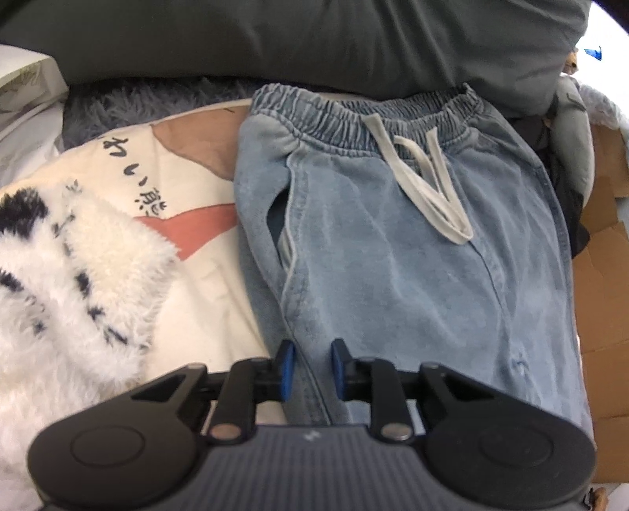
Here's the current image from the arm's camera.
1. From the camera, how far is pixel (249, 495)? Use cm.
3.9 cm
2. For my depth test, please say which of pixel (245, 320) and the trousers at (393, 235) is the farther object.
the trousers at (393, 235)
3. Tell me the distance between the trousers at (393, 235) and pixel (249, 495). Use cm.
22.1 cm
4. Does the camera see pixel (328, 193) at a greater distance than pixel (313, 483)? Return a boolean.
true
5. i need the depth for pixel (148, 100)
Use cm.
18.6 cm
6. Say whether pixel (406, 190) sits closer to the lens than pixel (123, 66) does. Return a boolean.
false
